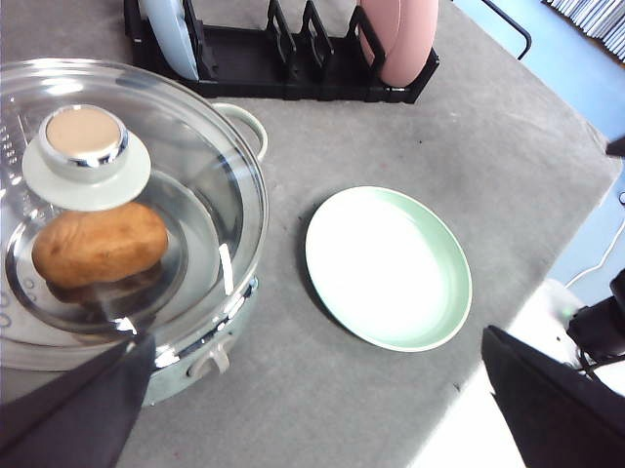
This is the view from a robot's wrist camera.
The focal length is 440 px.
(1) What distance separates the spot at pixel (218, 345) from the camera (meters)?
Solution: 0.315 m
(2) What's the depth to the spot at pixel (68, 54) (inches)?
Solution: 21.0 in
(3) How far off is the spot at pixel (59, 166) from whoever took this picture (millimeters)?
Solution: 251 mm
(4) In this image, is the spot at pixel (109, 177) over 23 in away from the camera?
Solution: No
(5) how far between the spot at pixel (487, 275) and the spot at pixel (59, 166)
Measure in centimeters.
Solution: 49.0 cm
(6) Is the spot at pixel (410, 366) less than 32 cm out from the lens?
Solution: No
